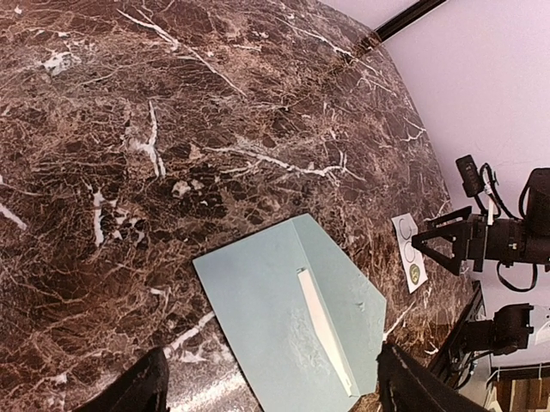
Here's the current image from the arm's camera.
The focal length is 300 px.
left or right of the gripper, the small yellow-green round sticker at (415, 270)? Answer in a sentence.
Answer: Relative to the gripper, the small yellow-green round sticker at (415, 270) is on the right.
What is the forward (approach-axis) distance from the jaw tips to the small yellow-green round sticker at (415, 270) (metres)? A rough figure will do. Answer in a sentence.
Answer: Ignoring sideways offset, the small yellow-green round sticker at (415, 270) is ahead of the fingertips along the tool axis by 0.27 metres.
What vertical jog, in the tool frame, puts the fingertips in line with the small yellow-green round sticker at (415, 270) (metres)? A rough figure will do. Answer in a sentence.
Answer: The TCP, moving up or down in the gripper's own frame to center on the small yellow-green round sticker at (415, 270), needs to go 0.17 metres down.
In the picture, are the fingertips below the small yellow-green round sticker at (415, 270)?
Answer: Yes.
